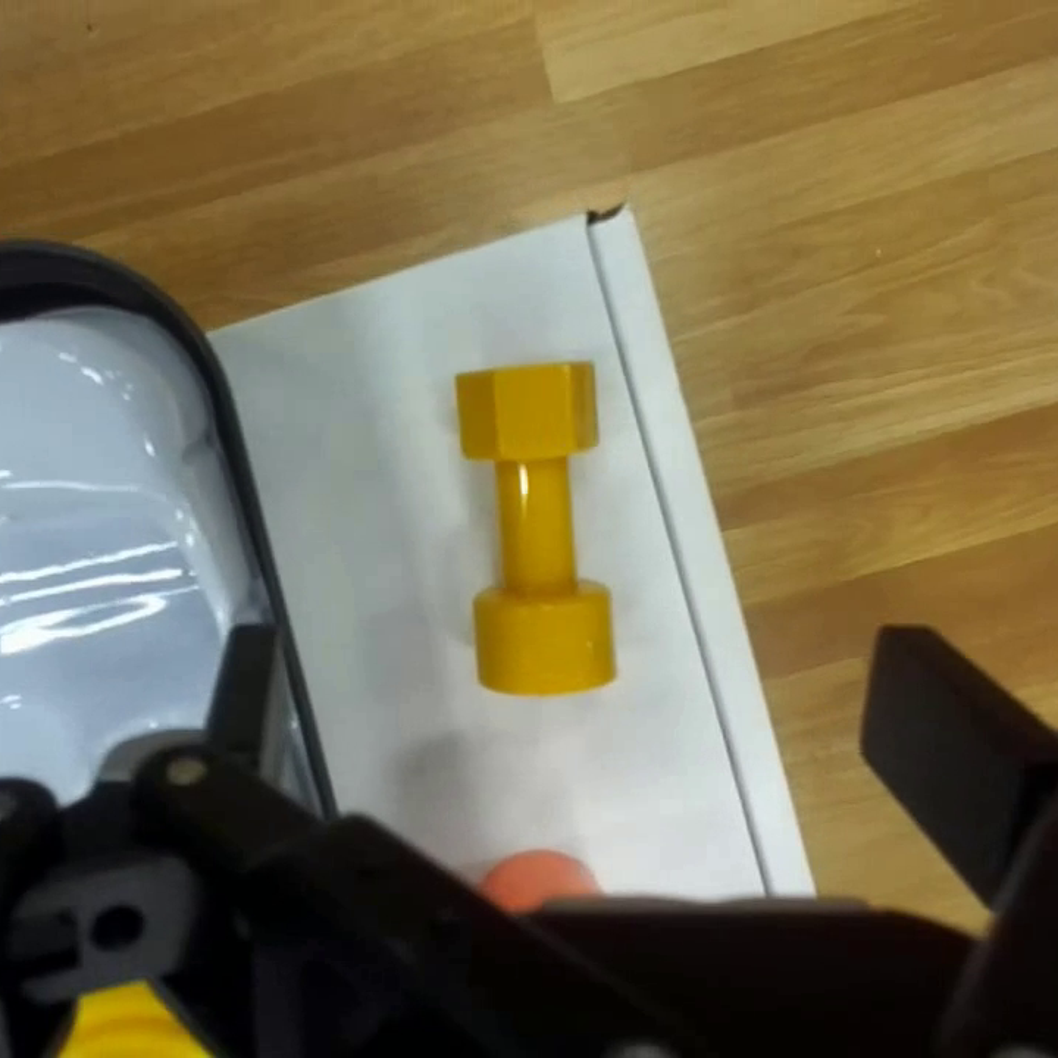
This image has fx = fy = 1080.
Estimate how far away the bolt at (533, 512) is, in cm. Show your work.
Physical size ≈ 6.7 cm
Edge pixels: (523, 365), (547, 695)
Apparent size = √((547 − 523)² + (695 − 365)²) = 331 px
Distance from the camera = focal length × physical size ÷ apparent size = 1080 × 6.7 ÷ 331 = 21.9 cm
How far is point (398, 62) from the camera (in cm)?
32.8
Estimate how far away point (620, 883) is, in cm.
25.4
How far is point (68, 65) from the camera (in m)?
0.327
